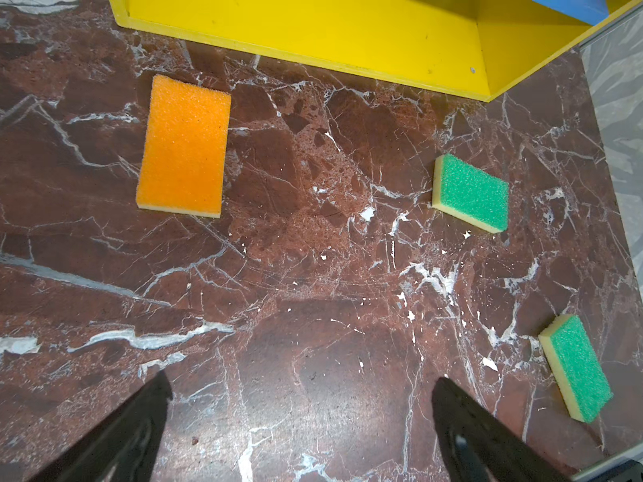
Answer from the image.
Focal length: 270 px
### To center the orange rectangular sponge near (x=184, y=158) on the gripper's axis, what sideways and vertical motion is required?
The gripper should go 0.103 m to the left and 0.040 m up.

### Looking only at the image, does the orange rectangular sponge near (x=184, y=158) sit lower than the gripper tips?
No.

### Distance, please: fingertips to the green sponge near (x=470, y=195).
About 0.363 m straight-line.

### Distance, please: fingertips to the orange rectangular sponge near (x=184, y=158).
About 0.218 m straight-line.

